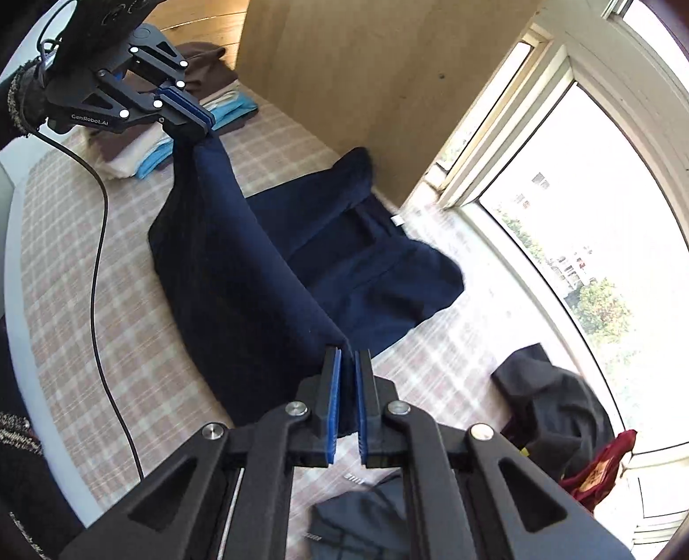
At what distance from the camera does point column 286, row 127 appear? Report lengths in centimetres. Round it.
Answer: 41
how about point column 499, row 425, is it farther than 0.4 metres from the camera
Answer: Nope.
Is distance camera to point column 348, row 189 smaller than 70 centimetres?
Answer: Yep.
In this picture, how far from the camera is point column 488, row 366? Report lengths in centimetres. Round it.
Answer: 31
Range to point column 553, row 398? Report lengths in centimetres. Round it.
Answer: 26
